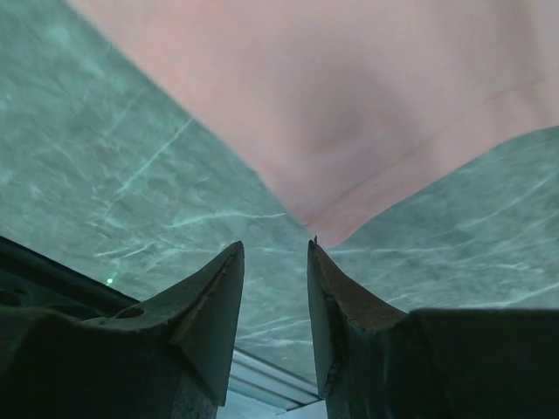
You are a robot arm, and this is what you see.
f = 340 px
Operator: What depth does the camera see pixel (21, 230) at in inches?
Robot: 7.8
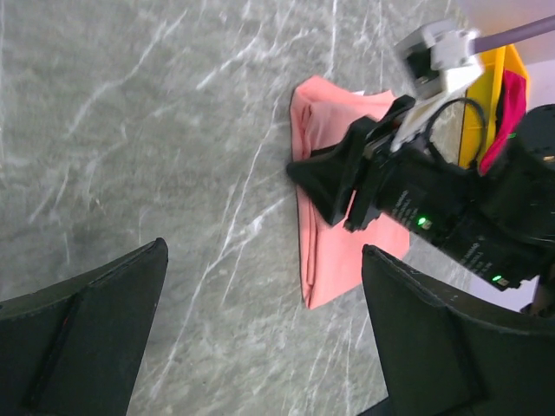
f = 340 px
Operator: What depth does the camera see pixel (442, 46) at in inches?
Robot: 8.0
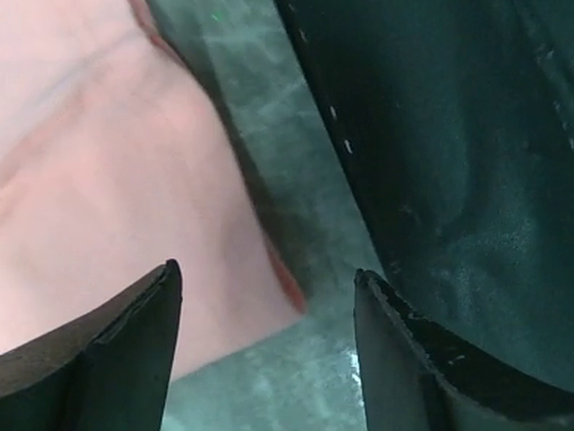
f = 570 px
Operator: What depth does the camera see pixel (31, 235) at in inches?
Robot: 8.5
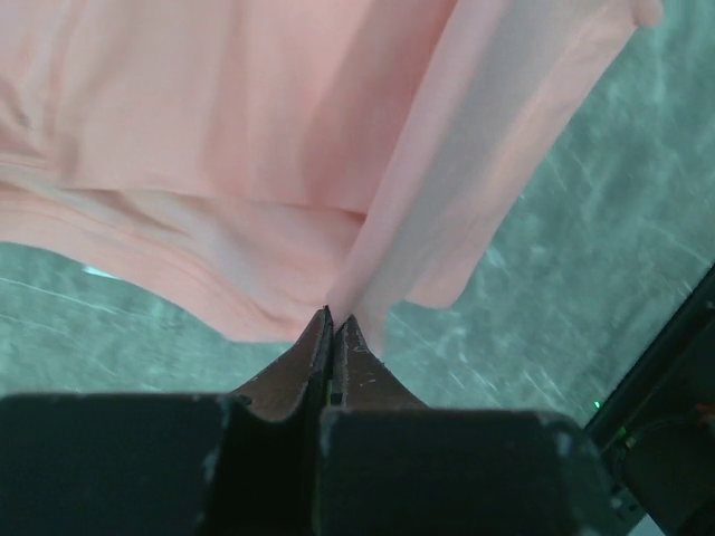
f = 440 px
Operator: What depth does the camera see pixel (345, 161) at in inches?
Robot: 8.7
